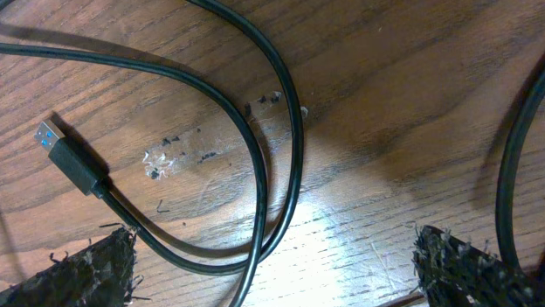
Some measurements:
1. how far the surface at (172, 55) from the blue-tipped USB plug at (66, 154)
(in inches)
The surface at (172, 55) and the blue-tipped USB plug at (66, 154) sit about 2.9 inches from each other.
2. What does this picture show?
A black USB cable with a blue-tipped plug lies looped on a wood-grain surface, with dark, frayed-looking gripper fingers at the bottom edge.
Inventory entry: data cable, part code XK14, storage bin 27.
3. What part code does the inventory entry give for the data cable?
XK14
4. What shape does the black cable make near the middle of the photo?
It curves round into a U-shaped loop.
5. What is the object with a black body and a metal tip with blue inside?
A USB plug
